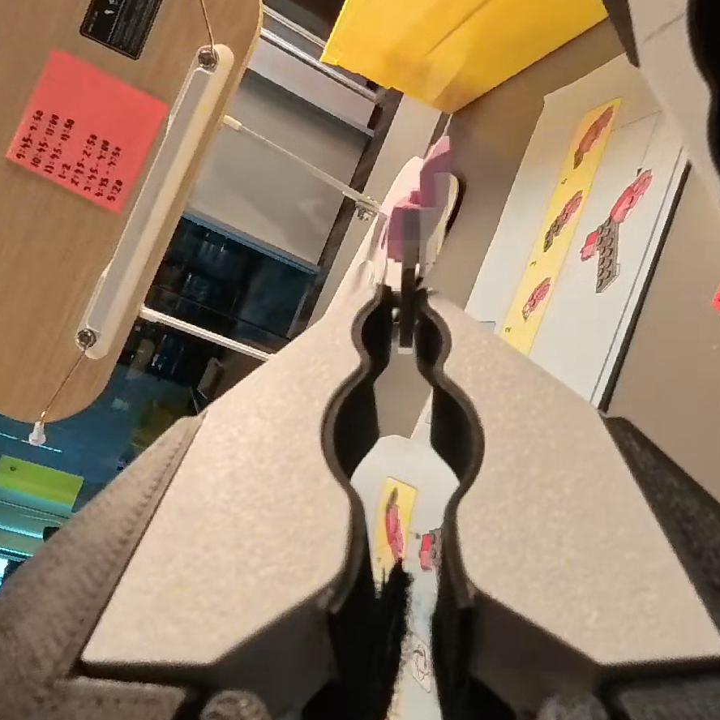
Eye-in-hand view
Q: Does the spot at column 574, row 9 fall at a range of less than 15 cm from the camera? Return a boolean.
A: false
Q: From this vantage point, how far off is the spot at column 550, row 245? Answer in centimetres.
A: 28.2
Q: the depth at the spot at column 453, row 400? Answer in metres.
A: 0.101
